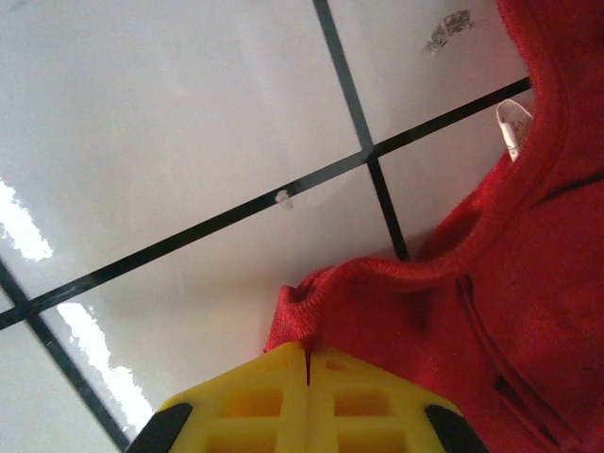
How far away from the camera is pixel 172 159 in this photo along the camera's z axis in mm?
96

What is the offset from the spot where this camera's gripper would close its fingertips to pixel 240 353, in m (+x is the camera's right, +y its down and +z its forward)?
(-0.019, 0.003, 0.018)

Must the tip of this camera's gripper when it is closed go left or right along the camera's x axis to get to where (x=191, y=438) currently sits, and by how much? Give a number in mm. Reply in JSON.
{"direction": "left", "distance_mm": 18}

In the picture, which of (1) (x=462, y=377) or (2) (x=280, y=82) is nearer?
(2) (x=280, y=82)

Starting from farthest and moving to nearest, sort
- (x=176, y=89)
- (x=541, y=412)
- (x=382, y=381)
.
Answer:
(x=541, y=412)
(x=176, y=89)
(x=382, y=381)

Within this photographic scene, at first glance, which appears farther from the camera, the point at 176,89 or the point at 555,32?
the point at 555,32

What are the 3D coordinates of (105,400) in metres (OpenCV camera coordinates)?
(-0.055, 0.048, 0.104)

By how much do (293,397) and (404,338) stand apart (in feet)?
0.213

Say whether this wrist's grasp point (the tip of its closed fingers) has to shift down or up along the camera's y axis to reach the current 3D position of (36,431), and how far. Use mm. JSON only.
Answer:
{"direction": "down", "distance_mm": 21}

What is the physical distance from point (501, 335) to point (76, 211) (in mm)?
136

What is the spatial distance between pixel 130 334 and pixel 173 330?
0.011 metres

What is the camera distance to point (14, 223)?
0.089 m

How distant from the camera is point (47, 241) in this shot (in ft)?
0.300

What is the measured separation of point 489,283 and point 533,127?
0.051 m

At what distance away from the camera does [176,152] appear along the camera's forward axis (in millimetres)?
96

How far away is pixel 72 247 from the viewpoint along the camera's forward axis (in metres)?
0.093

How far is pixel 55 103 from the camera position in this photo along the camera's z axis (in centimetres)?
8.6

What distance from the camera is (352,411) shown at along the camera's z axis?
72 mm

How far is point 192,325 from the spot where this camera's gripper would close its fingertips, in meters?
0.035

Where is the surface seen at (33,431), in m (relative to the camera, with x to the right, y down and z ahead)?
(-0.072, 0.055, 0.100)

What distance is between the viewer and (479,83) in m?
0.115

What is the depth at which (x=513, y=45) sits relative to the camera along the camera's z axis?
0.116 m

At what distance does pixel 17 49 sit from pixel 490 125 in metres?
0.130

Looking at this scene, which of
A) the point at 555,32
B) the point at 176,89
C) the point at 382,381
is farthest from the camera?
the point at 555,32

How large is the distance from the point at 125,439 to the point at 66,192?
7.2 cm

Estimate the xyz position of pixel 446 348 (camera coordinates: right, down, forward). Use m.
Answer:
(0.049, 0.040, 0.125)

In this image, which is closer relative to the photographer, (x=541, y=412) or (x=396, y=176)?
(x=396, y=176)
